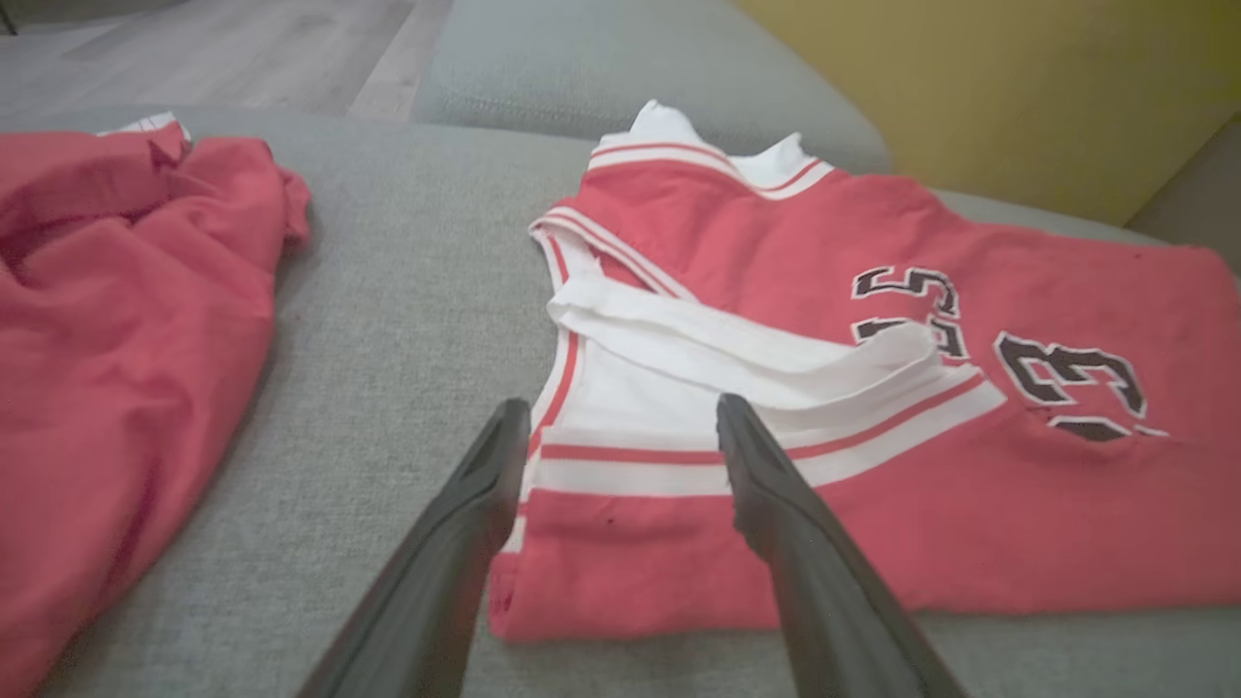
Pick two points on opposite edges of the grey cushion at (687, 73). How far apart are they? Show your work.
True size ≈ 49.7 cm
Edges: (437, 45), (835, 90)
Size in the image = √((835 − 437)² + (90 − 45)²) = 401 px
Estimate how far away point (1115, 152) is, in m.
0.495
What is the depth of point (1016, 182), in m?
0.521
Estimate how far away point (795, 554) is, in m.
0.069
